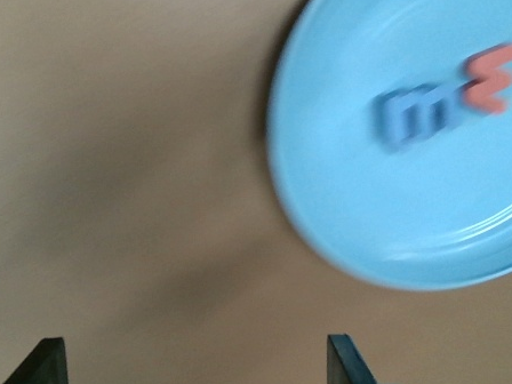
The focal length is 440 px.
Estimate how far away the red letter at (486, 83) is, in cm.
21.0
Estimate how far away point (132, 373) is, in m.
0.285
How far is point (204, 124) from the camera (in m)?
0.229
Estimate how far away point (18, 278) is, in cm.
25.3
